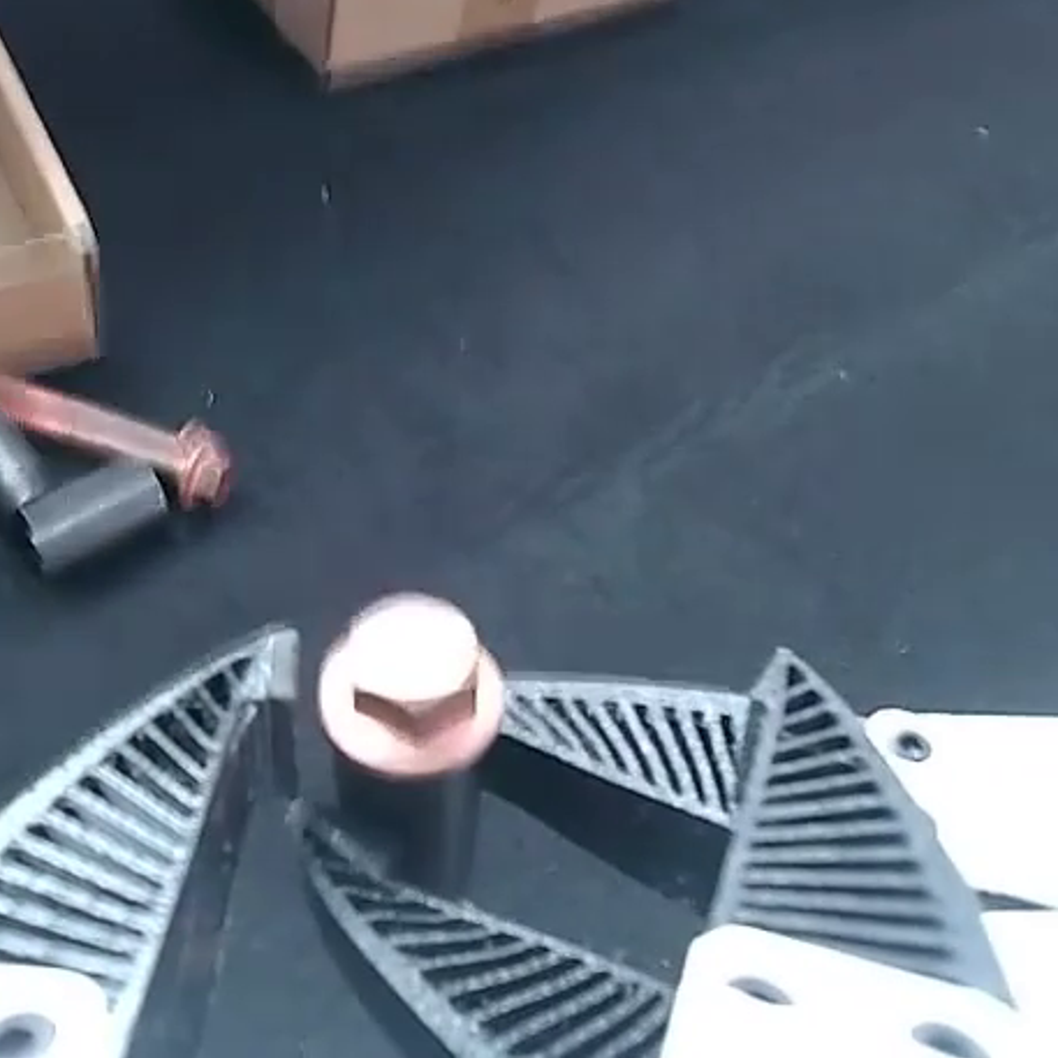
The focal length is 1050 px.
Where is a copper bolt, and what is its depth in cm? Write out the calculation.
Pixel: (193, 457)
Edge pixels: (11, 377), (230, 483)
Apparent size = √((230 − 11)² + (483 − 377)²) = 243 px
Real size ≈ 6.4 cm
Depth = focal length × real size / apparent size = 1050 × 6.4 / 243 = 27.7 cm
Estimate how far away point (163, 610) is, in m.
0.263
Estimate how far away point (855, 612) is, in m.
0.291
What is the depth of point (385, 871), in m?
0.110
